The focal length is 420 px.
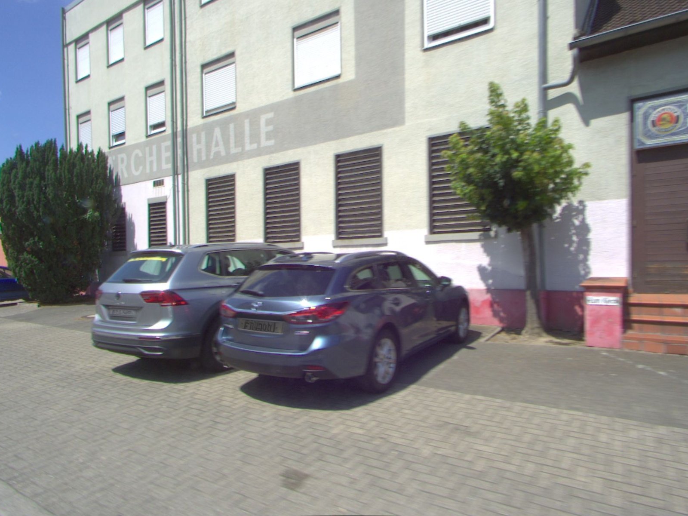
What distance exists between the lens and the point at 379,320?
4.32 metres

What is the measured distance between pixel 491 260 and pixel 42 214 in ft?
43.3

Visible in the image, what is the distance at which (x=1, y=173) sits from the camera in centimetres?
1398

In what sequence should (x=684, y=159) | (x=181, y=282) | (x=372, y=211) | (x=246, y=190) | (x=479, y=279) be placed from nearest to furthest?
(x=181, y=282) < (x=684, y=159) < (x=479, y=279) < (x=372, y=211) < (x=246, y=190)

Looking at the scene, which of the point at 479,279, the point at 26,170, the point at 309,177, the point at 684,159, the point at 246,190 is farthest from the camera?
the point at 26,170

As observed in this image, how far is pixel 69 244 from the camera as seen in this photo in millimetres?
13935

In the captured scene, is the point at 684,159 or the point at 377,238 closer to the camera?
the point at 684,159

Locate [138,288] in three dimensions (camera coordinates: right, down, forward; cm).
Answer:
(-246, 35, 507)

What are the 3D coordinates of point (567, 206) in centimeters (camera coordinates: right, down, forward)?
(407, -91, 764)

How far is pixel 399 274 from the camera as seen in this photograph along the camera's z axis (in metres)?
7.72

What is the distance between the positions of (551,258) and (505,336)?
1650 millimetres

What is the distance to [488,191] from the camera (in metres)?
6.47

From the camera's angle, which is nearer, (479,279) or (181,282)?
(181,282)

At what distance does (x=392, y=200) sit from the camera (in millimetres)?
9521

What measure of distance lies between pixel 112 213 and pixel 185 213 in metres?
3.49

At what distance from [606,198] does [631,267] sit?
1.21 meters

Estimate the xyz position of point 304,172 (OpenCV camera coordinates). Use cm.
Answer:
(-101, -212, 1094)

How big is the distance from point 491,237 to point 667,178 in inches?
114

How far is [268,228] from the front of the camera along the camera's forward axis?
38.3 feet

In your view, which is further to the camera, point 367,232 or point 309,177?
point 309,177

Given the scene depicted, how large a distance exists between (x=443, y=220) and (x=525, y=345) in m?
3.35

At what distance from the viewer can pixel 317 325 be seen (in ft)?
12.7

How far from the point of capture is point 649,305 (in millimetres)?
6106
